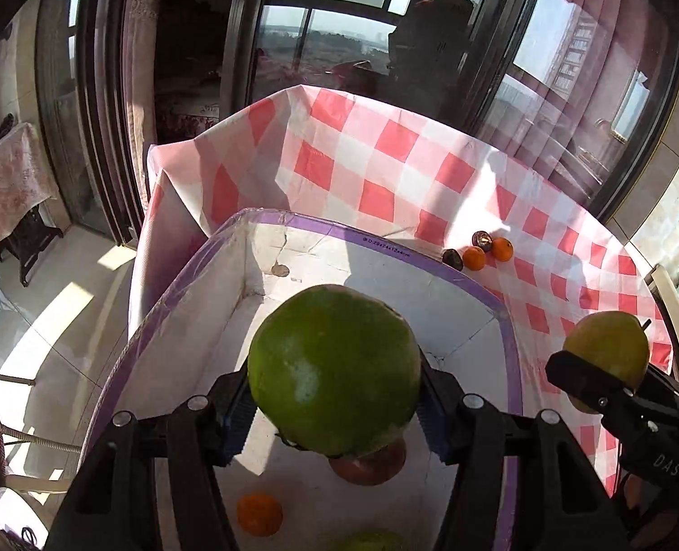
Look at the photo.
Operator: In terms of distance to the camera, which is greater: the point at (402, 220) or the point at (259, 202)?
Robot: point at (402, 220)
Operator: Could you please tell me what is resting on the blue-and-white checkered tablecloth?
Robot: The tablecloth is actually red and white; small orange fruits and dark round objects are on it.
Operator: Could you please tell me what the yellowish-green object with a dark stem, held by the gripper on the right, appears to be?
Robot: A pear
Operator: Which has the larger depth value, the point at (421, 95) or the point at (344, 226)?
Robot: point at (421, 95)
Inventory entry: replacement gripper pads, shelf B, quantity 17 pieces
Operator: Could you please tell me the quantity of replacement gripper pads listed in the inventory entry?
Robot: 17 pieces
Operator: Which sits further from the lens, the point at (107, 227) or the point at (325, 261)?
Robot: point at (107, 227)
Operator: Would the point at (247, 409) be farther from the viewpoint than the open white box at (383, 272)?
Robot: no
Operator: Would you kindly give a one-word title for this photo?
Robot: Fruit
